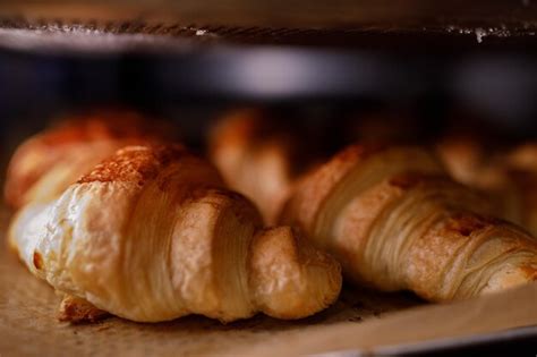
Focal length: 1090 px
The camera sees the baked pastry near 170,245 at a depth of 43.2 cm.
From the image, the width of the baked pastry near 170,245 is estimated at 6.6 cm.
